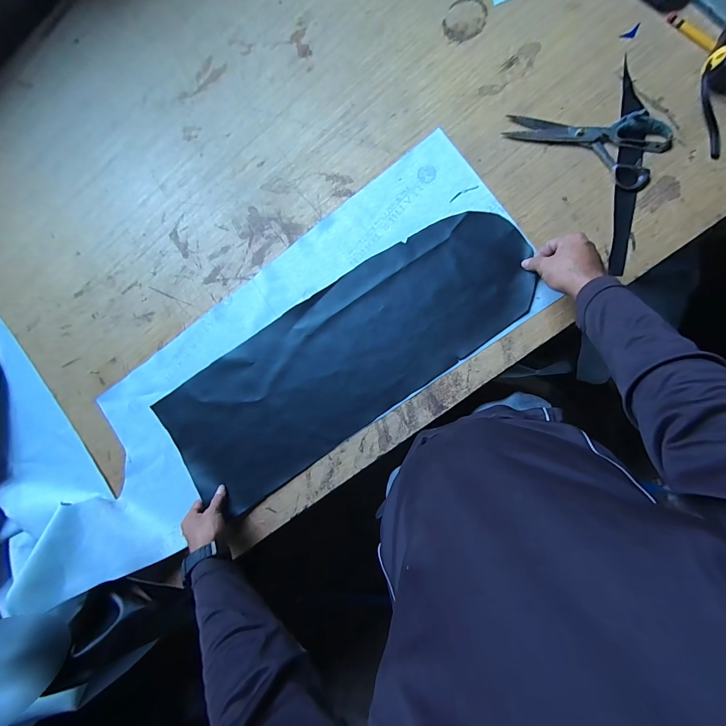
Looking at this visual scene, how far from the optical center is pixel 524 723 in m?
0.15

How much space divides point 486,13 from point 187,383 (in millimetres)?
880

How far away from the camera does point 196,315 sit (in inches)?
25.12

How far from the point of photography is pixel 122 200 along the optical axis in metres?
0.69

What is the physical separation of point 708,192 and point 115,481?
1219 mm

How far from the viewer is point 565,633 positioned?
6.63 inches

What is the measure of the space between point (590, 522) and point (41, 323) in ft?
3.31

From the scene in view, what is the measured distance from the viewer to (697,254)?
95.5cm

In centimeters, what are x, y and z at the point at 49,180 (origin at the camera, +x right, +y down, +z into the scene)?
(-70.1, -40.7, 69.6)

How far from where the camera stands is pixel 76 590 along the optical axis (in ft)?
2.05

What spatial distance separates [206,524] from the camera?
0.54 metres

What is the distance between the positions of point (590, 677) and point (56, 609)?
3.116 ft

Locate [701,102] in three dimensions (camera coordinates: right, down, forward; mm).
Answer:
(519, -400, 478)

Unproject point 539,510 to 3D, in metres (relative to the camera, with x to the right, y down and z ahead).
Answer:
(0.131, 0.109, 0.231)

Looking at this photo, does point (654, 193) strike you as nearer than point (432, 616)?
No

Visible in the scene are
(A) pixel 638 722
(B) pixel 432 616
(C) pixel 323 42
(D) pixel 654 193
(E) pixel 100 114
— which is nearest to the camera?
(A) pixel 638 722

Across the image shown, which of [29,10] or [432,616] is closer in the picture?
[432,616]

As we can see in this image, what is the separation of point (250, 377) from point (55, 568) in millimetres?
561

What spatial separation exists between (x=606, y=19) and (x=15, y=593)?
4.928 ft

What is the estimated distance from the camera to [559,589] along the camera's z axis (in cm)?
18.4

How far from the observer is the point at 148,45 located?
2.205 ft

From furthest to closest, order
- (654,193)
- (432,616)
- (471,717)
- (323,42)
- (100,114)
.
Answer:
(100,114), (323,42), (654,193), (432,616), (471,717)

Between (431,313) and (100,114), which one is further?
(100,114)
